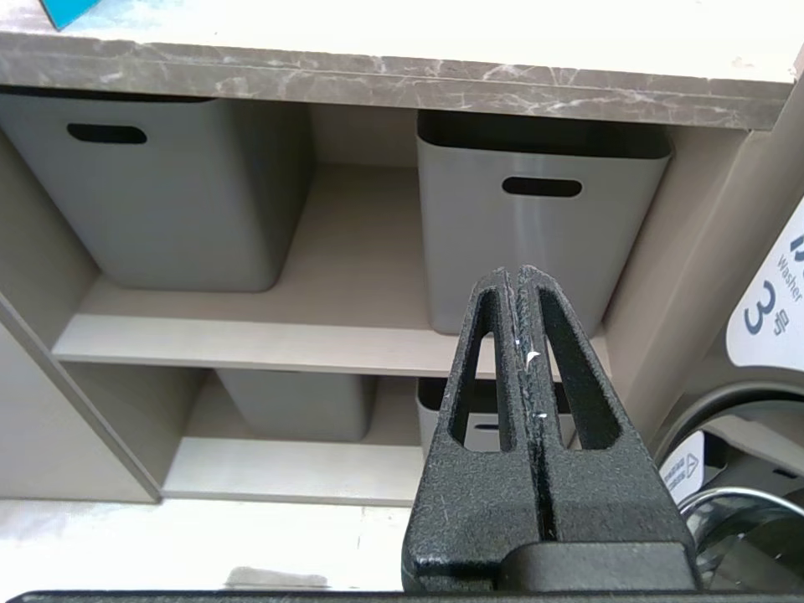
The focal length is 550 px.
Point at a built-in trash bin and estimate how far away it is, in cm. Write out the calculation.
Location: (536, 182)
Endpoints: (423, 221), (637, 233)
Span in pixels = √((637 − 423)² + (233 − 221)²) = 214 px
True span ≈ 23.1 cm
Depth = focal length × true span ÷ span in pixels = 550 × 23.1 ÷ 214 = 59.4 cm
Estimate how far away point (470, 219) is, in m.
0.57
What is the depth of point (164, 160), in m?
0.59
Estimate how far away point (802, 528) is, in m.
0.33
